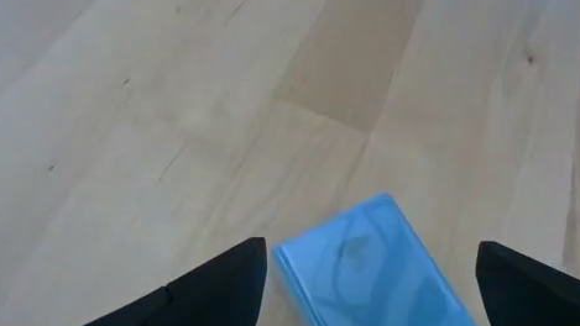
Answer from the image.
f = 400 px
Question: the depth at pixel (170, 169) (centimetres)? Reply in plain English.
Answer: In this image, the depth of pixel (170, 169) is roughly 16.1cm.

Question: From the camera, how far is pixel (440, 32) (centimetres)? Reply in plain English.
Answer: Seen from the camera, pixel (440, 32) lies at a depth of 20.9cm.

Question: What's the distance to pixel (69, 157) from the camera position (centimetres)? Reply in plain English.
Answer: Along the camera's viewing axis, pixel (69, 157) is 16.1cm out.

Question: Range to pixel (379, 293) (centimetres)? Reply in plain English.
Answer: The camera sees pixel (379, 293) at a depth of 11.6cm.

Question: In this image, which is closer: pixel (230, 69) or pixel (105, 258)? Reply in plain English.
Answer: Of the two, pixel (230, 69) and pixel (105, 258), the one nearest the camera is pixel (105, 258).

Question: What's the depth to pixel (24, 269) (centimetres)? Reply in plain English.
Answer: The distance from the camera to pixel (24, 269) is 14.0cm.

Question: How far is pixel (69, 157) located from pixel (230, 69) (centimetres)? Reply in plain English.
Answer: The direct distance between pixel (69, 157) and pixel (230, 69) works out to 7.4cm.

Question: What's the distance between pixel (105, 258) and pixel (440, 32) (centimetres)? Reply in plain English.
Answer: The distance from pixel (105, 258) to pixel (440, 32) is 18.8cm.

